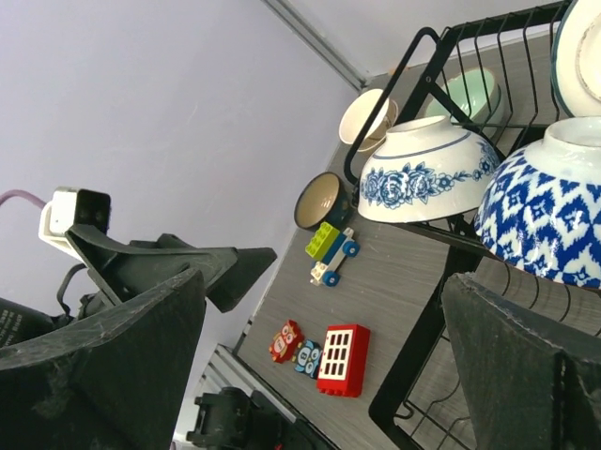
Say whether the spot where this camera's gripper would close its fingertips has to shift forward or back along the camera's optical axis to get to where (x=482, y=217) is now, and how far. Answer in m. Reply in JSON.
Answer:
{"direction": "forward", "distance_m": 0.078}

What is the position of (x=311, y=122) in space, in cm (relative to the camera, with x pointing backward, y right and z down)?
(-98.5, 2.9, -24.8)

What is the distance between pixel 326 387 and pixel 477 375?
0.515 metres

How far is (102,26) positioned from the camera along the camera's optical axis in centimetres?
74.0

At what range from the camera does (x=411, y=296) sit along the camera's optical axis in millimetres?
582

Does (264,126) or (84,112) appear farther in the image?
(264,126)

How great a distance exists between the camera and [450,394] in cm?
44.5

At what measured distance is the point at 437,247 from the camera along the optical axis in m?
0.587

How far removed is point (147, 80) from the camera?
789 millimetres

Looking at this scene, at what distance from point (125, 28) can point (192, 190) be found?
31.6cm

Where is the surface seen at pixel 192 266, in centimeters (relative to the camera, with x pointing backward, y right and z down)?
(-29.4, -7.5, 3.0)

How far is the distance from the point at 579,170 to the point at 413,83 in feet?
2.342

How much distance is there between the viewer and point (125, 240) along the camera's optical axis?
0.804 meters

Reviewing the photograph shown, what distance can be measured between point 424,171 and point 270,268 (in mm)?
684

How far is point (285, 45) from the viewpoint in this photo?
3.030 feet

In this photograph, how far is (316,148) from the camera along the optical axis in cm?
100.3

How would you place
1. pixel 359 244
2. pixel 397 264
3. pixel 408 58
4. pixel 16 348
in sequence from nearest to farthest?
1. pixel 16 348
2. pixel 408 58
3. pixel 397 264
4. pixel 359 244

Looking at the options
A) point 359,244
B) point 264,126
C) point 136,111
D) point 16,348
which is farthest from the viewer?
point 264,126

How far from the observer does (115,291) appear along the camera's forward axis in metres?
0.290

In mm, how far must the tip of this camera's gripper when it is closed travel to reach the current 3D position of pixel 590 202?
127

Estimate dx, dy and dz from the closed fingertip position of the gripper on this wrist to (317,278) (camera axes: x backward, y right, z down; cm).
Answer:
(-57.8, 2.4, 7.7)

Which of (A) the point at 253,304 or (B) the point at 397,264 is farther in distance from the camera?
(A) the point at 253,304

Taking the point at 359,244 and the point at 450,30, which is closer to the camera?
the point at 450,30

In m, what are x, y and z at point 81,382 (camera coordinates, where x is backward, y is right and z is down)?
(-0.077, -0.040, 0.029)

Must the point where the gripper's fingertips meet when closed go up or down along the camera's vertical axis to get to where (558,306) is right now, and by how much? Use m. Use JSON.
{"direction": "down", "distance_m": 0.065}

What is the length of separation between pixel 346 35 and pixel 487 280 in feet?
2.152

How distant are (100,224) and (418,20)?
0.677m
